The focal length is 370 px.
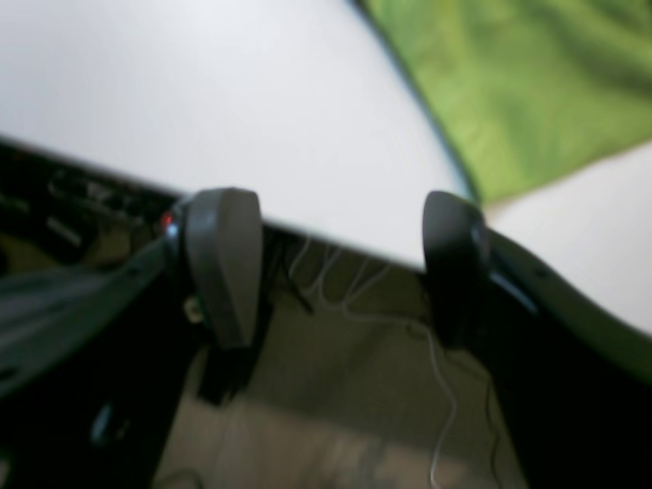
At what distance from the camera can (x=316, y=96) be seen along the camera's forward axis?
0.568ft

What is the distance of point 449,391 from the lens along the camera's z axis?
2.961 ft

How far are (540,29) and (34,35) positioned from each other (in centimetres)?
23.1

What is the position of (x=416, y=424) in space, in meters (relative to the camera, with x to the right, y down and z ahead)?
(0.225, 0.444, 0.910)

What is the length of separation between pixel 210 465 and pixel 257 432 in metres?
0.141

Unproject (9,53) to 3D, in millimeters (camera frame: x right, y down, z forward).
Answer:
(-146, -88, 175)

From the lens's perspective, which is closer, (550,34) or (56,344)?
(56,344)

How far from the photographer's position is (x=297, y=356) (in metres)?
0.901

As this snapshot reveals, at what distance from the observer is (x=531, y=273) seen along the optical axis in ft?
0.246

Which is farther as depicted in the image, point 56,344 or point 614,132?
point 614,132

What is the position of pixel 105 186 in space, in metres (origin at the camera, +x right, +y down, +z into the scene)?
(-0.467, -0.123, 0.807)

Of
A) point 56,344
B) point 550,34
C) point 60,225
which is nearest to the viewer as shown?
point 56,344

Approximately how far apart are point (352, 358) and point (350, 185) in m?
0.788

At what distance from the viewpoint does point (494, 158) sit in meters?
0.168

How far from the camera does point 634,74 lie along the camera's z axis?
0.538 ft

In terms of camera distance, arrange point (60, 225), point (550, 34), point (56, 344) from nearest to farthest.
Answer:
1. point (56, 344)
2. point (550, 34)
3. point (60, 225)

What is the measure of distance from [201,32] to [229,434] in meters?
0.948

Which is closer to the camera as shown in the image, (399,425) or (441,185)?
(441,185)

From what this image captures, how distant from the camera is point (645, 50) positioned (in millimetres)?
164

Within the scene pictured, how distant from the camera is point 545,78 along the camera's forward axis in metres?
0.166

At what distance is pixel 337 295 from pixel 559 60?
2.484 feet

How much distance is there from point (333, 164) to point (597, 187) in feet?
0.419

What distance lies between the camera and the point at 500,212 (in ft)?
0.577
